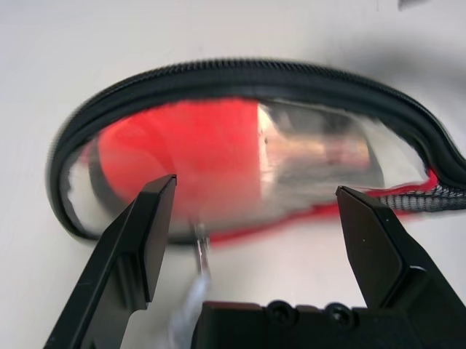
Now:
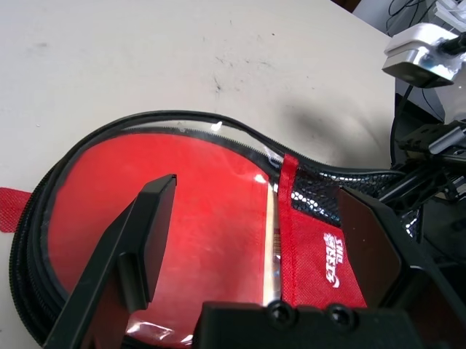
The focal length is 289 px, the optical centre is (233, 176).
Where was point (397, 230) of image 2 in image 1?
on the gripper
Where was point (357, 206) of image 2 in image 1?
on the gripper
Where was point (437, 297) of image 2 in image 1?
on the gripper
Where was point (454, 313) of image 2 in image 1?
on the gripper
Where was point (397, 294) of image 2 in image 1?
on the gripper
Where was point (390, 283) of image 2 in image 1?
on the gripper
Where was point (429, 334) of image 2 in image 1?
on the gripper
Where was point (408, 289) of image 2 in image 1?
on the gripper
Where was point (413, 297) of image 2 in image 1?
on the gripper
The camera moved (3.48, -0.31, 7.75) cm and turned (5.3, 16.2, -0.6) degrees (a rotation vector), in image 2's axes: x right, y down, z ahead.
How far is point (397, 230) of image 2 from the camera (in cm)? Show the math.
Same point in image 1: it moves with the camera, so can't triangulate
Depth by eye ≈ 9.0 cm
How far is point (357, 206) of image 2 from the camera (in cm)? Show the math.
Same point in image 1: it moves with the camera, so can't triangulate
Depth by eye ≈ 10.9 cm
